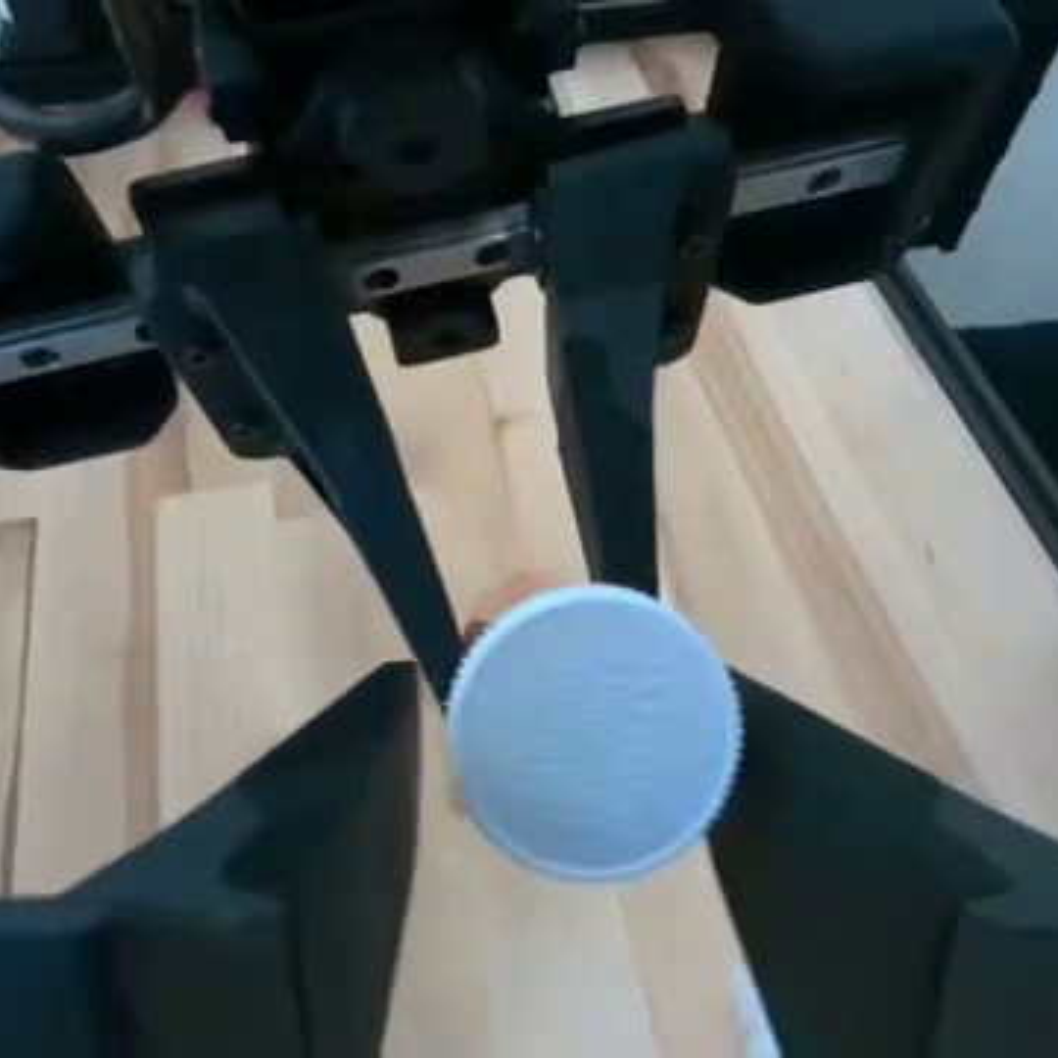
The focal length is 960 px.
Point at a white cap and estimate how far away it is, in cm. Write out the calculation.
Pixel: (595, 730)
Edge pixels: (596, 586), (596, 883)
Size in the image = 883 - 586 = 297 px
True size ≈ 2.6 cm
Depth = focal length * true size / size in the image = 960 * 2.6 / 297 = 8.4 cm
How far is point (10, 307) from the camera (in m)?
0.152
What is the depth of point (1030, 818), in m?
0.288
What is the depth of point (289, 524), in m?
0.352
